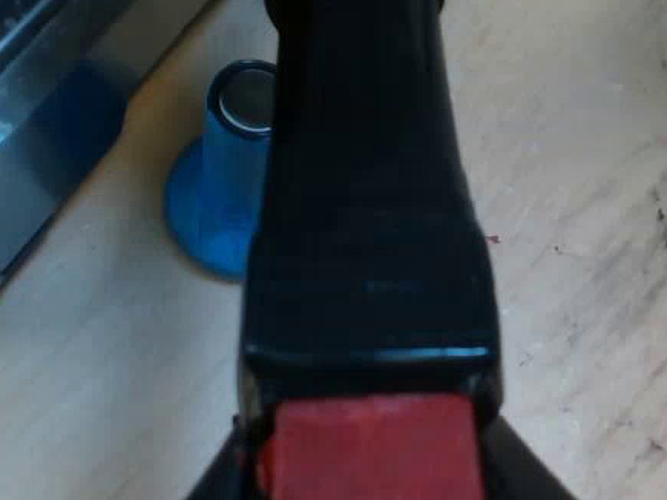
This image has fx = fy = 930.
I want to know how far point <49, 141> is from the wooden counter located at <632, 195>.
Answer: I'd say 19.1 cm.
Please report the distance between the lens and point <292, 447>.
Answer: It's roughly 8.5 cm from the lens.
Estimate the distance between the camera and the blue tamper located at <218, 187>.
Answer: The depth is 26.2 cm.
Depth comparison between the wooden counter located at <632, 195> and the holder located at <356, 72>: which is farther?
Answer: I'd go with the wooden counter.
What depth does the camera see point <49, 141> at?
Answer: Looks like 26.0 cm.
